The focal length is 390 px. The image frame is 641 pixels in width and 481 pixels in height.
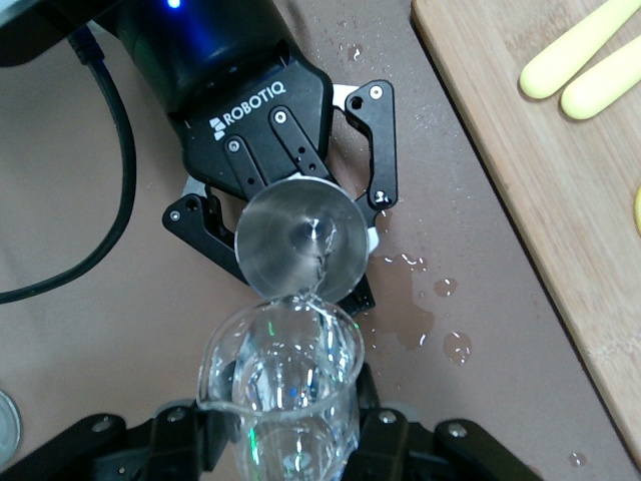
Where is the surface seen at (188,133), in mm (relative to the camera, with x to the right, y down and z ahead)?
(-61, -50, 177)

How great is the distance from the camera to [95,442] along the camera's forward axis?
10.1 cm

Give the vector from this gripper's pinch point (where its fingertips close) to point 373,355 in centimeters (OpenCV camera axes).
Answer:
(4.5, 1.7, 9.8)

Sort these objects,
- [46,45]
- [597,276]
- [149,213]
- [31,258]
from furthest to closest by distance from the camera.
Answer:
[31,258] > [149,213] > [597,276] > [46,45]

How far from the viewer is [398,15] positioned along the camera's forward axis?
0.820 ft

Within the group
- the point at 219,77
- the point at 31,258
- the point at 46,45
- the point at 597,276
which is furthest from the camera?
the point at 31,258

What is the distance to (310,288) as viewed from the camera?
0.159 metres

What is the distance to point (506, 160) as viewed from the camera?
227 millimetres

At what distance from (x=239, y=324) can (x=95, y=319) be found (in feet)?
0.696

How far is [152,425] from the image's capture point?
114mm

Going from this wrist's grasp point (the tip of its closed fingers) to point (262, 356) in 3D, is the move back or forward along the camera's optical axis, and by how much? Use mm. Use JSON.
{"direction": "back", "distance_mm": 25}

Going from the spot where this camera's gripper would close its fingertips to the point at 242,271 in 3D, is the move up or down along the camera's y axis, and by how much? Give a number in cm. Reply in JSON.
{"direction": "up", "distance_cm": 4.9}

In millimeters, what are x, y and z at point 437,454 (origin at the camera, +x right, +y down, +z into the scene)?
(31, 58, 106)

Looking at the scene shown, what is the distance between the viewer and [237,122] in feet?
0.571

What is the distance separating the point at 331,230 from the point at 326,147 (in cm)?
4.4

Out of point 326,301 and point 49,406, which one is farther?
point 49,406

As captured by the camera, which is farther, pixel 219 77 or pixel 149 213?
pixel 149 213

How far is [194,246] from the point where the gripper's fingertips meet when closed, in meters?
0.080

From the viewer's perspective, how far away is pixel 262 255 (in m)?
0.150

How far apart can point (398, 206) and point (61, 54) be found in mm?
281

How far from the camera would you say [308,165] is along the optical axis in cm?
17.2

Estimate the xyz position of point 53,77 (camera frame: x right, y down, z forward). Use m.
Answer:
(-0.209, -0.127, 0.297)

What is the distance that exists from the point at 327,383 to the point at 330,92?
0.406ft

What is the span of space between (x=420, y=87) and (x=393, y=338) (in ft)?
0.542

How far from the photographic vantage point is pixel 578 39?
8.27 inches

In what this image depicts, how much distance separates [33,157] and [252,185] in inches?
9.47
